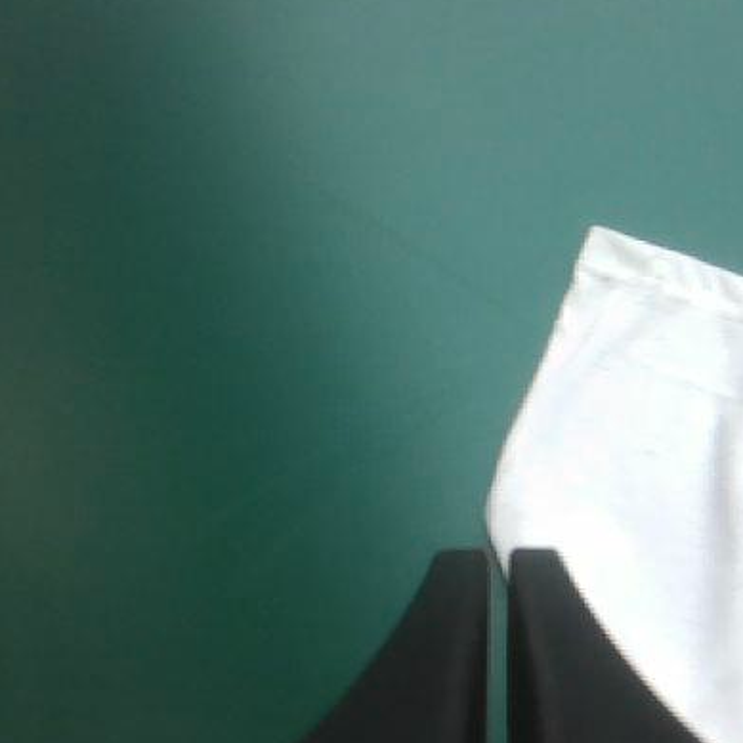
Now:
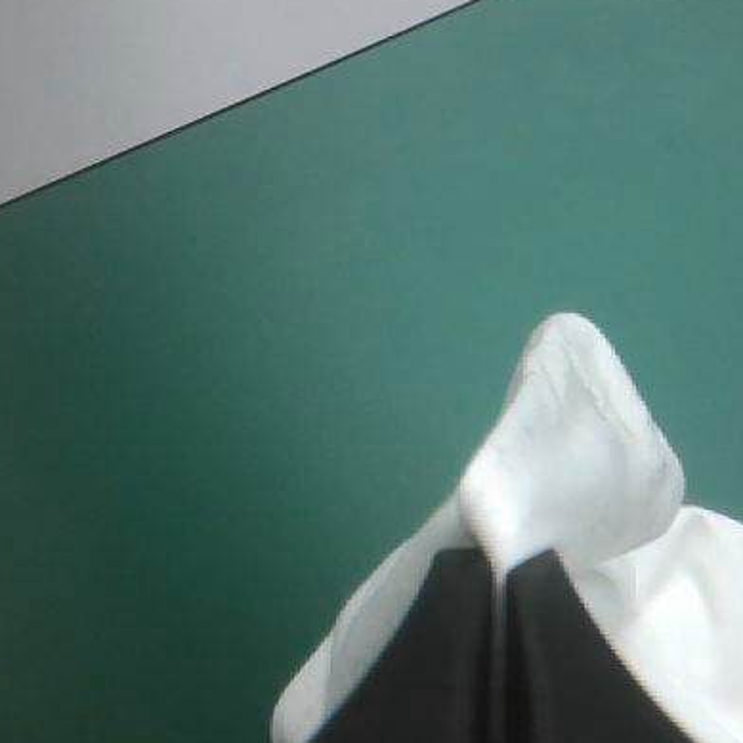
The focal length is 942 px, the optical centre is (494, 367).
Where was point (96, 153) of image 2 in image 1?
out of view
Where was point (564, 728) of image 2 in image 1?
on the gripper
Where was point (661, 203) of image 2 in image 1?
out of view
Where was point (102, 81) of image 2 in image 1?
out of view
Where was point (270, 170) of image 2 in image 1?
out of view
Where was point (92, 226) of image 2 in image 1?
out of view
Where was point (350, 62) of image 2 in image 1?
out of view
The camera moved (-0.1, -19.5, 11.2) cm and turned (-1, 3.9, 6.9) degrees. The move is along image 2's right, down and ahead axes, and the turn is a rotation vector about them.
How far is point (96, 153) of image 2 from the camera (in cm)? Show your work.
In image 1: out of view, so can't triangulate
Estimated depth ≈ 39.9 cm
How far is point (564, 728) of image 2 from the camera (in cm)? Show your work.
In image 1: it moves with the camera, so can't triangulate
Estimated depth ≈ 7.7 cm
